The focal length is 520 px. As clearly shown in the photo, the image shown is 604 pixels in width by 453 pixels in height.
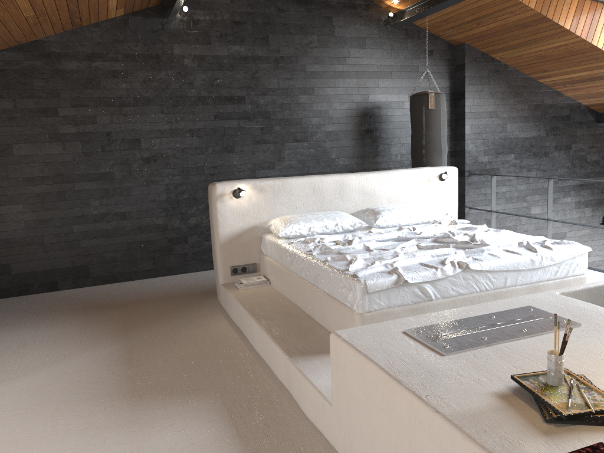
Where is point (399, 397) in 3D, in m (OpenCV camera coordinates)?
(0.34, 0.60, 1.82)

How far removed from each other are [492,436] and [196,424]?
1.72 meters

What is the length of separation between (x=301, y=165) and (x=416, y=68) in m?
2.07

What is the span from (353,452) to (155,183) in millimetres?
4254

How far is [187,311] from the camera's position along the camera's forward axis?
465 centimetres

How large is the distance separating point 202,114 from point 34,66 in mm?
1716

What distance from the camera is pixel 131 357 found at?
366 cm

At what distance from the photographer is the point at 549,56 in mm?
6511

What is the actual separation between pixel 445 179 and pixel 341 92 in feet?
6.22

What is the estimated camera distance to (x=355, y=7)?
21.2 feet

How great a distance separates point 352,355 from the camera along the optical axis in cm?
217

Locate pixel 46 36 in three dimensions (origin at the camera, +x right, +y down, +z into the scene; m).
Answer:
(-2.55, -1.88, 5.22)

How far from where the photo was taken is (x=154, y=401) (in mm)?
3007

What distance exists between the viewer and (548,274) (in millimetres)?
3499

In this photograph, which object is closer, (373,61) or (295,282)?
(295,282)

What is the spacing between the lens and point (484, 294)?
3314 millimetres

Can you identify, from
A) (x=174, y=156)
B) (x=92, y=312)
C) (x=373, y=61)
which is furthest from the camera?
(x=373, y=61)

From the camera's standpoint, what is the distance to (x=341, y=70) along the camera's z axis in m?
6.48

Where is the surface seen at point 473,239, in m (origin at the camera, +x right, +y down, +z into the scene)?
(1.30, 0.11, 3.95)

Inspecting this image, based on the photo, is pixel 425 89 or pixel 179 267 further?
pixel 425 89

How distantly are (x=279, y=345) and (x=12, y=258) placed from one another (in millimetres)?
3570

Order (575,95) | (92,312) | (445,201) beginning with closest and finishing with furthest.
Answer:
(92,312) → (445,201) → (575,95)

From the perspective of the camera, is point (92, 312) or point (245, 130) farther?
point (245, 130)
